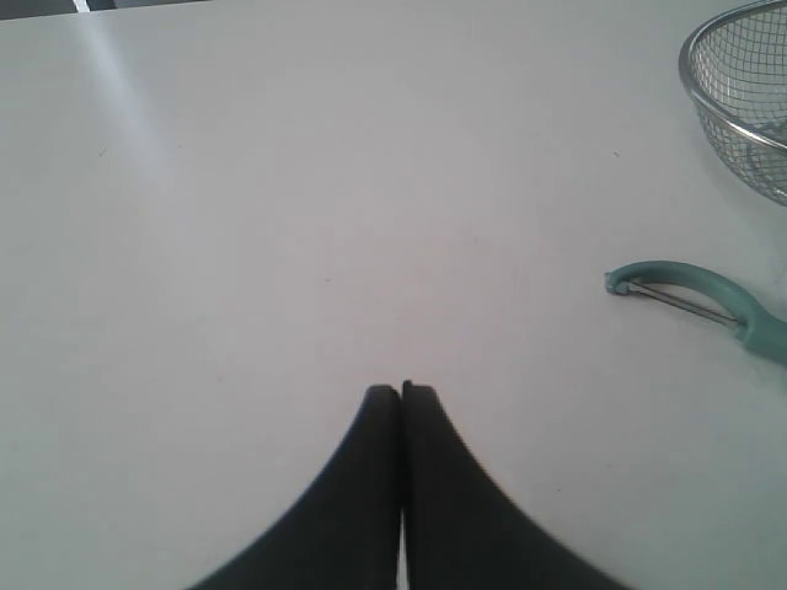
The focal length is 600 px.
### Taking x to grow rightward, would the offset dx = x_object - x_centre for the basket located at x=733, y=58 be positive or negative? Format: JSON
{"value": "positive"}

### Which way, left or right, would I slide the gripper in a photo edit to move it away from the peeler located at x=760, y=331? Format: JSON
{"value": "left"}

